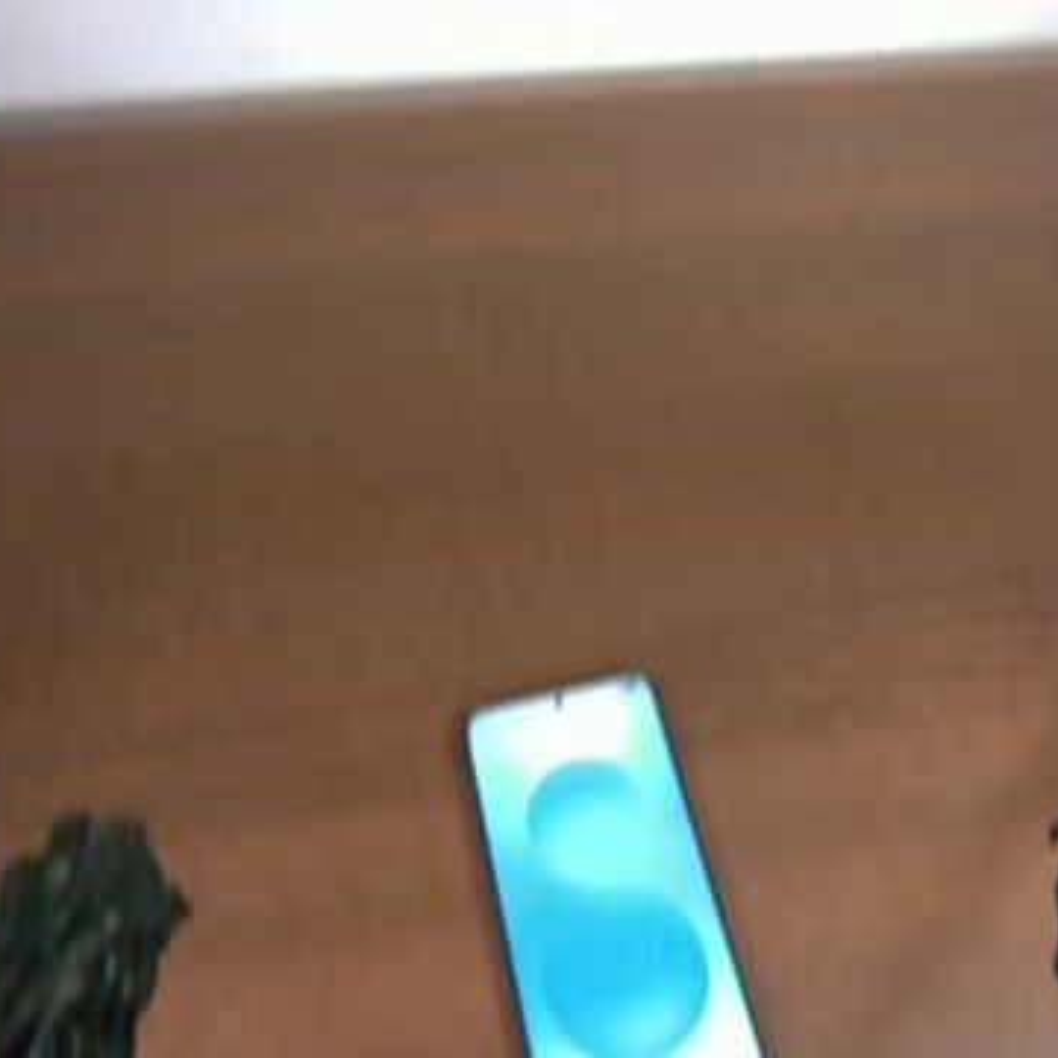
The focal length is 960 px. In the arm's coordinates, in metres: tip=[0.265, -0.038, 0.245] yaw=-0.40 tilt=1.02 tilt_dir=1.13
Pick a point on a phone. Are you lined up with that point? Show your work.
Phone: pixel (627, 980)
Going straight down, the gripper lands at: (568, 1047)
Gap right in the picture: about 0.019 m
Gap up in the picture: about 0.019 m
Picture right, in the arm's axes = (cos(yaw), sin(yaw)) = (cos(-0.40), sin(-0.40)) = (0.921, -0.389)
Picture up, in the arm's axes = (-sin(yaw), cos(yaw)) = (0.389, 0.921)
Move = gap right * picture right + gap up * picture up = 0.019 * (0.921, -0.389) + 0.019 * (0.389, 0.921) = (0.025, 0.010) m
New position = tip + move = (0.265, -0.038) + (0.025, 0.010) = (0.290, -0.028) m
Distance to move = sqrt(0.025^2 + 0.010^2) = 0.027 m
Lined up (within 0.02 m)? 0.027 >= 0.02, so no
